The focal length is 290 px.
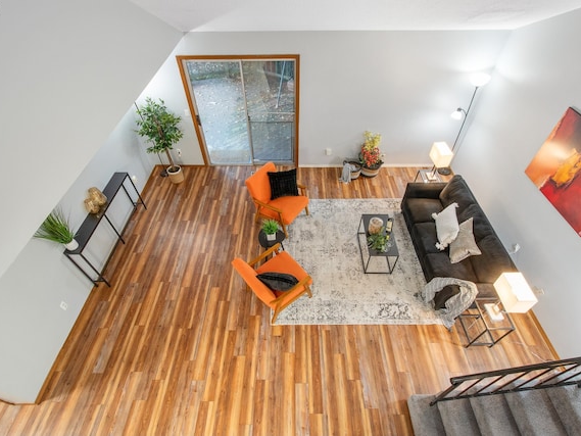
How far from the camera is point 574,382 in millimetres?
2260

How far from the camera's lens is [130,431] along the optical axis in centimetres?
289

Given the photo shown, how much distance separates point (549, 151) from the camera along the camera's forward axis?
11.6 feet

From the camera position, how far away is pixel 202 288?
400 cm

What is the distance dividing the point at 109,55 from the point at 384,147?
4686mm

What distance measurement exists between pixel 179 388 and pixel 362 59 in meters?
5.06

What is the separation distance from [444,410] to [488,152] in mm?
3769

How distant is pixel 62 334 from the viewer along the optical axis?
11.2ft

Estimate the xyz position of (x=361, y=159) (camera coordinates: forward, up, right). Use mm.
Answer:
(5413, 1064, 1297)

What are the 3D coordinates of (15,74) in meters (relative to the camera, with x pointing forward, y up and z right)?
(1.28, 0.65, -1.25)

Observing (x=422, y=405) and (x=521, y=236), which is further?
(x=521, y=236)

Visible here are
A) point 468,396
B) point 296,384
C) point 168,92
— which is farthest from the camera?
point 168,92

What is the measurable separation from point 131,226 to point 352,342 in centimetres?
384

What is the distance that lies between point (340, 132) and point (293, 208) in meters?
1.88

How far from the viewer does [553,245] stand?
3433mm

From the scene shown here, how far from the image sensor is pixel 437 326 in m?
3.68

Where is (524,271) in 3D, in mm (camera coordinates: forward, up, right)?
(3859, -679, 2978)

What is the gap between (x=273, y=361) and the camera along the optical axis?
11.0 ft

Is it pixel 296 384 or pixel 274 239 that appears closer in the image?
pixel 296 384

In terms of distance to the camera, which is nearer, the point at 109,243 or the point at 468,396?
the point at 468,396

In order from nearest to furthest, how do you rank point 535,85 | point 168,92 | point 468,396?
point 468,396
point 535,85
point 168,92

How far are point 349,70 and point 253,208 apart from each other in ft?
8.83

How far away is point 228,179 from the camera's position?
5591mm
